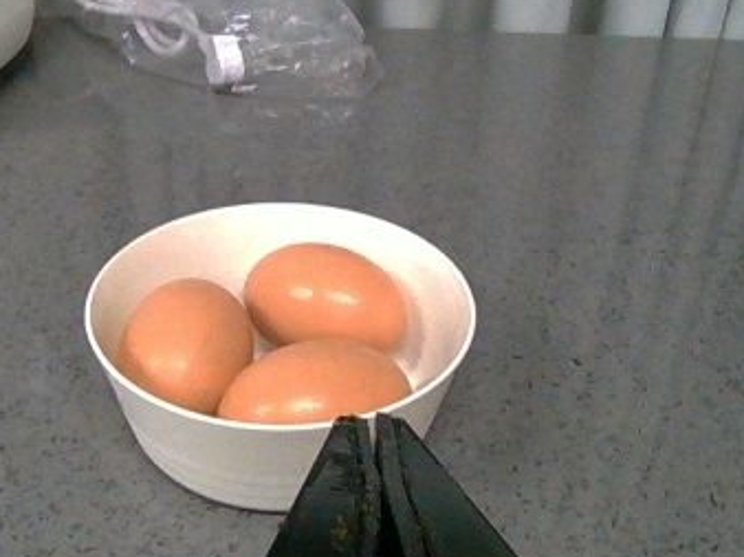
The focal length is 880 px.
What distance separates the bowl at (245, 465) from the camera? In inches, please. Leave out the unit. 9.1
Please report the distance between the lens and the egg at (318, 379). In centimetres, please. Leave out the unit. 23.7
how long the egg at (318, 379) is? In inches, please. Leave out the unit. 1.9
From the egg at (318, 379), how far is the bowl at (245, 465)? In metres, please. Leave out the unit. 0.030
